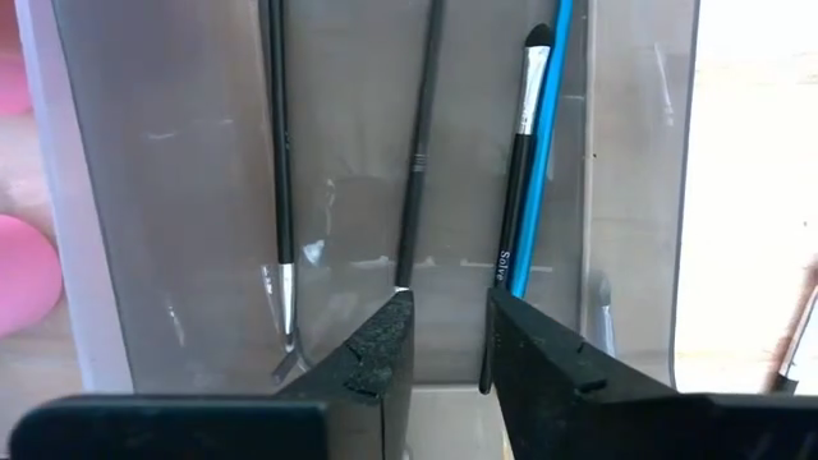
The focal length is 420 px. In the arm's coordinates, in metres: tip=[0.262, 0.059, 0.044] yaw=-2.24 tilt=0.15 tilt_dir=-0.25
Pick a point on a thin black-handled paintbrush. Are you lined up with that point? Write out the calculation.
Thin black-handled paintbrush: pixel (410, 219)
Spot straight below the gripper: (447, 249)
Offset right in the picture ≈ -0.015 m
Offset up in the picture ≈ 0.012 m
Picture right, in the arm's axes = (cos(yaw), sin(yaw)) = (cos(-2.24), sin(-2.24)) = (-0.620, -0.784)
Picture up, in the arm's axes = (-sin(yaw), cos(yaw)) = (0.784, -0.620)
Move = offset right * picture right + offset up * picture up = -0.015 * (-0.620, -0.784) + 0.012 * (0.784, -0.620) = (0.019, 0.004) m
Goal = tip + move = (0.262, 0.059) + (0.019, 0.004) = (0.281, 0.063) m
Length of the move = sqrt(0.019^2 + 0.004^2) = 0.019 m
Lined up (within 0.02 m)? 0.019 < 0.02, so yes
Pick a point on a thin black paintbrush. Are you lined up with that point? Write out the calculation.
Thin black paintbrush: pixel (541, 37)
Spot straight below the gripper: (447, 249)
Offset right in the picture ≈ 0.031 m
Offset up in the picture ≈ 0.078 m
Picture right, in the arm's axes = (cos(yaw), sin(yaw)) = (cos(-2.24), sin(-2.24)) = (-0.620, -0.784)
Picture up, in the arm's axes = (-sin(yaw), cos(yaw)) = (0.784, -0.620)
Move = offset right * picture right + offset up * picture up = 0.031 * (-0.620, -0.784) + 0.078 * (0.784, -0.620) = (0.042, -0.073) m
Goal = tip + move = (0.262, 0.059) + (0.042, -0.073) = (0.304, -0.014) m
Length of the move = sqrt(0.042^2 + (-0.073)^2) = 0.084 m
Lined up (within 0.02 m)? 0.084 >= 0.02, so no
